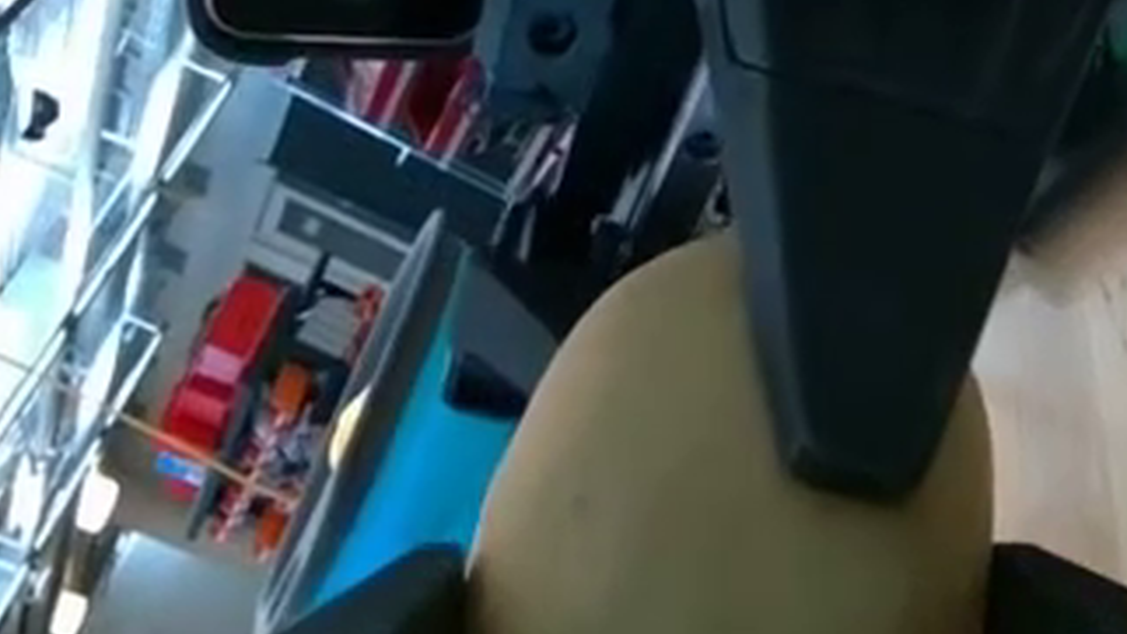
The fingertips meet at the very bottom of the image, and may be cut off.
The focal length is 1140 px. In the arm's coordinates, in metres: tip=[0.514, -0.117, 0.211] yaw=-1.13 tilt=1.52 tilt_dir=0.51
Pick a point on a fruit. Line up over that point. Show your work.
Fruit: pixel (705, 607)
Going straight down, the gripper lands at: (733, 604)
Error right in the image ~ 0.006 m (as if seen from straight overhead; perspective puts the point's pixel left of the landing spot)
Error up in the image ~ -0.015 m
Image right, in the arm's axes = (cos(yaw), sin(yaw)) = (cos(-1.13), sin(-1.13)) = (0.427, -0.904)
Image up, in the arm's axes = (-sin(yaw), cos(yaw)) = (0.904, 0.427)
Move = error right * image right + error up * image up = 0.006 * (0.427, -0.904) + (-0.015) * (0.904, 0.427) = (-0.011, -0.012) m
New position = tip + move = (0.514, -0.117) + (-0.011, -0.012) = (0.503, -0.129) m
Length of the move = sqrt((-0.011)**2 + (-0.012)**2) = 0.016 m
Lined up before moving (within 0.02 m)? 0.016 < 0.02, so yes
